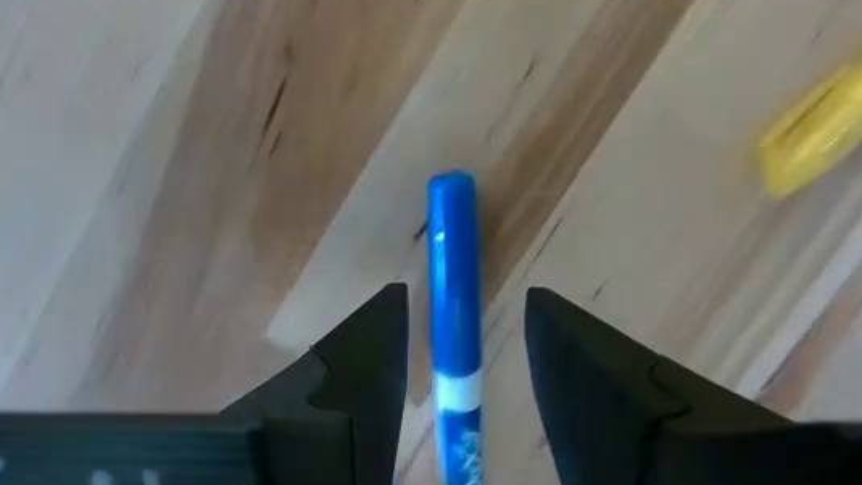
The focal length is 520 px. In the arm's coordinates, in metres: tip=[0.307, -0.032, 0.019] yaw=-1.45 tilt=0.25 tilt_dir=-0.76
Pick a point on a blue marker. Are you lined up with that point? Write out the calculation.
Blue marker: pixel (451, 186)
Where the gripper would land: (469, 304)
Gap right in the image: about -0.004 m
Gap up in the image: about 0.026 m
Image right, in the arm's axes = (cos(yaw), sin(yaw)) = (cos(-1.45), sin(-1.45)) = (0.121, -0.993)
Image up, in the arm's axes = (-sin(yaw), cos(yaw)) = (0.993, 0.121)
Move = gap right * image right + gap up * image up = -0.004 * (0.121, -0.993) + 0.026 * (0.993, 0.121) = (0.025, 0.007) m
Target = tip + move = (0.307, -0.032) + (0.025, 0.007) = (0.332, -0.025) m
Distance to move = sqrt(0.025^2 + 0.007^2) = 0.026 m
Lined up (within 0.02 m)? 0.026 >= 0.02, so no
